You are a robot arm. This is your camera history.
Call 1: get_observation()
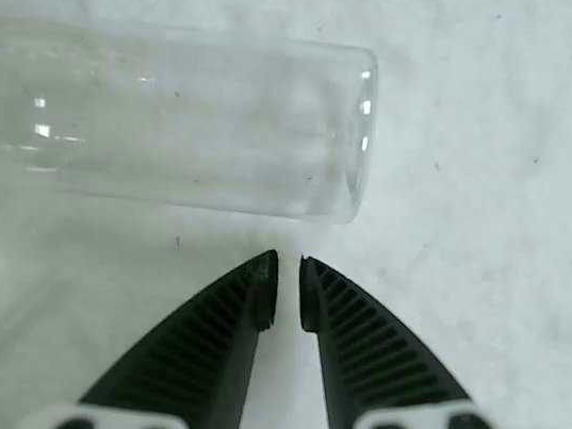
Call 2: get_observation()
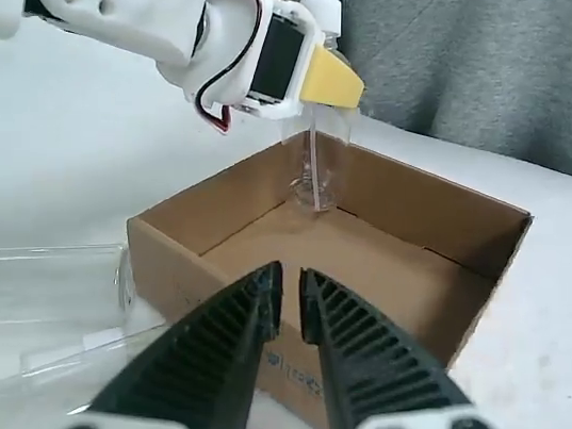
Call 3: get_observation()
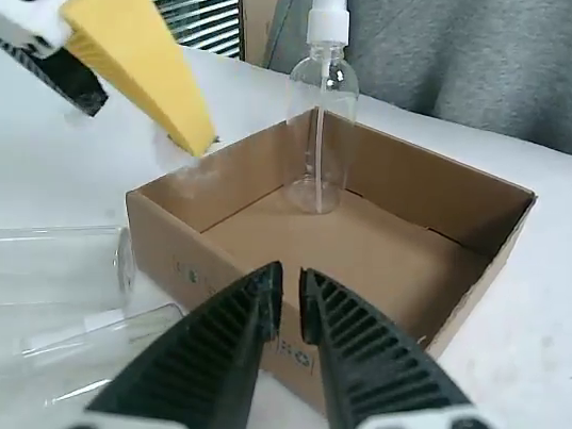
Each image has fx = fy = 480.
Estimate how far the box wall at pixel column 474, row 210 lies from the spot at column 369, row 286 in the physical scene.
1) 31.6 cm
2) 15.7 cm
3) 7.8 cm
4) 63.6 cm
3
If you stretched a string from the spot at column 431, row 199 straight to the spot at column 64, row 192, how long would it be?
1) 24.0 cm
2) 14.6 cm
1
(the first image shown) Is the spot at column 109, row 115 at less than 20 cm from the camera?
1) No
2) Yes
2
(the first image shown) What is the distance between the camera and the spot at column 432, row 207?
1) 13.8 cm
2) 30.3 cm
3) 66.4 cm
1
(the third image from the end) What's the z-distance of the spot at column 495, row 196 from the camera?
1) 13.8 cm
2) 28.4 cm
1
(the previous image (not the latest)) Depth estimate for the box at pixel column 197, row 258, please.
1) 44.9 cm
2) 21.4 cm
2
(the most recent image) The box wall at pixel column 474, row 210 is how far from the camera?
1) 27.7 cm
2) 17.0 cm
1
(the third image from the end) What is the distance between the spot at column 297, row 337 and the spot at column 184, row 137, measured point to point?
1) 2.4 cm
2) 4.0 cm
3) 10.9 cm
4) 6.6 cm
4
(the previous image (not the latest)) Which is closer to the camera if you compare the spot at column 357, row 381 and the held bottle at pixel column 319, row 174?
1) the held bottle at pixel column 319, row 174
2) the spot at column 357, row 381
2
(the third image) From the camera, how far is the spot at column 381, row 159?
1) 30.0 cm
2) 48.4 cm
1
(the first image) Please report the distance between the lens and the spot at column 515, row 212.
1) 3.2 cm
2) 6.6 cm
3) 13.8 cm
3
